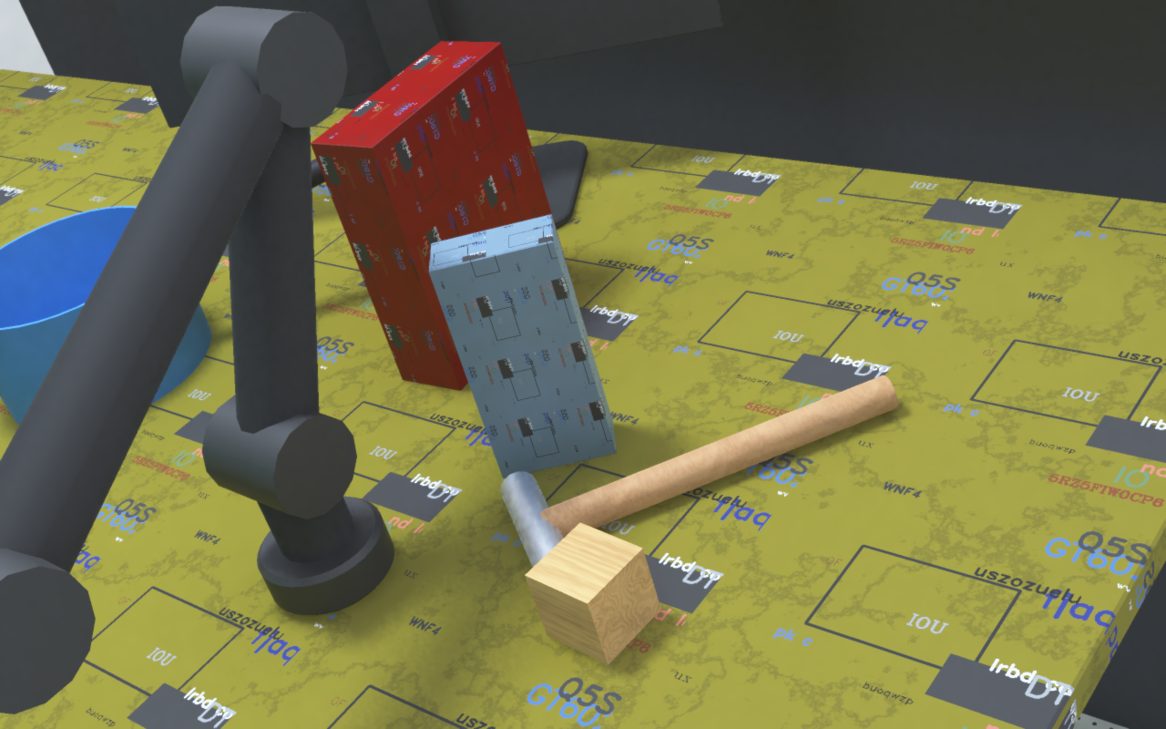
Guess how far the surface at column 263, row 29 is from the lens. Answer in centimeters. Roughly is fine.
88 cm
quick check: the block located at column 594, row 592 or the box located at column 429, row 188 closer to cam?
The block
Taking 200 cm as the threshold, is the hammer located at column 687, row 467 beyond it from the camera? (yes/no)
No
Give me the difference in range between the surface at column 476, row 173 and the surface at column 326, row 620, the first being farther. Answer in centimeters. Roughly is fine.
17 cm
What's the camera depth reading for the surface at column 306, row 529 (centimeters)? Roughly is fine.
100 cm
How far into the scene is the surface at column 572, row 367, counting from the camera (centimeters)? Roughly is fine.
105 cm
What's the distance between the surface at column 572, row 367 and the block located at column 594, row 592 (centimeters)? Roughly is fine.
20 cm
